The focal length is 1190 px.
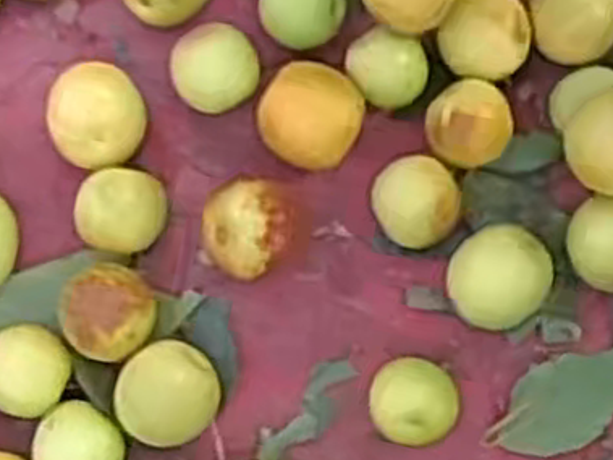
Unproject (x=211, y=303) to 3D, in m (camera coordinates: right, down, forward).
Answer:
(-0.034, 0.026, 0.423)

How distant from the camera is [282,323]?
1.405ft

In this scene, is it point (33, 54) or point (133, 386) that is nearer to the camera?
point (133, 386)

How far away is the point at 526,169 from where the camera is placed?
1.442 ft

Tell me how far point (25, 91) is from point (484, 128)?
0.560ft

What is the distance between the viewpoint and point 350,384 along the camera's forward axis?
0.428m

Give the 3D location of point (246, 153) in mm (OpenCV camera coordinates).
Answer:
(-22, -29, 441)

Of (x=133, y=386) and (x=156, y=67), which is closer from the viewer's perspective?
(x=133, y=386)

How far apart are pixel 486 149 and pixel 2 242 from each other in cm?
17.3

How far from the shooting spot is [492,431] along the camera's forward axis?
419 millimetres

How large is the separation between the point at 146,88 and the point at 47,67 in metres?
0.039

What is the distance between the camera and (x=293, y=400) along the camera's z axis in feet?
1.400

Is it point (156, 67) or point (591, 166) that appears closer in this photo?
point (591, 166)

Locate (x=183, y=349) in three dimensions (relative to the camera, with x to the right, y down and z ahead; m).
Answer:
(-0.042, 0.041, 0.405)

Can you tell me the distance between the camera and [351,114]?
0.414 metres

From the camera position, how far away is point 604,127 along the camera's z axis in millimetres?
390

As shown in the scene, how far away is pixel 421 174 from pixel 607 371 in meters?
0.097

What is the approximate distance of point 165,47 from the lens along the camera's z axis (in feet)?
1.453

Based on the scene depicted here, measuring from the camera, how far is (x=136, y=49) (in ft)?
1.460

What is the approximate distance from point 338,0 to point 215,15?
4.8 centimetres

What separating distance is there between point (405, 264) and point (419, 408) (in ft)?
0.190
